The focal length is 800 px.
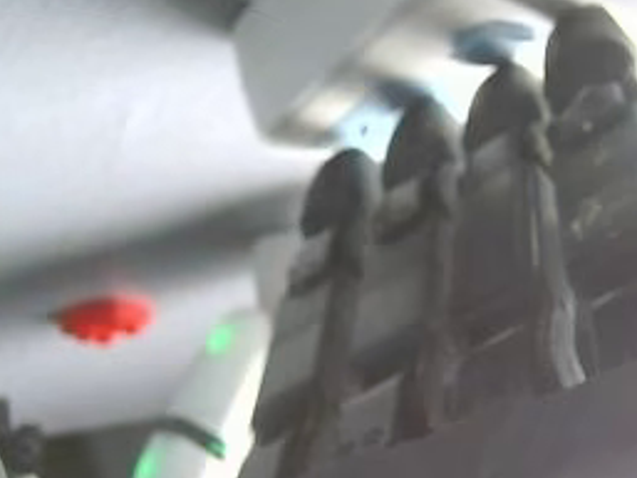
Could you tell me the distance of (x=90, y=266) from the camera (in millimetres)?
322

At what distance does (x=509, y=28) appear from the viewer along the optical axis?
0.500ft

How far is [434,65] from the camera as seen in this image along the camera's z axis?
15.7 centimetres

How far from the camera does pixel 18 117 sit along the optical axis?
0.669 ft

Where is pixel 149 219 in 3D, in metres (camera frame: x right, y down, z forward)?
(-0.061, -0.007, 0.294)

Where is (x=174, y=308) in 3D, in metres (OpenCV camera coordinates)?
(-0.076, 0.037, 0.422)

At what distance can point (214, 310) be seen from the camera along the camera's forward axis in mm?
453

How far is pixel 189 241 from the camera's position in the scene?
328 millimetres

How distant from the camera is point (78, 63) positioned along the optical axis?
0.19 m

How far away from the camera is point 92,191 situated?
0.26 meters

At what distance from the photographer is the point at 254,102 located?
179 mm

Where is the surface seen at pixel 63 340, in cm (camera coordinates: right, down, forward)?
(-13.2, 5.3, 41.7)
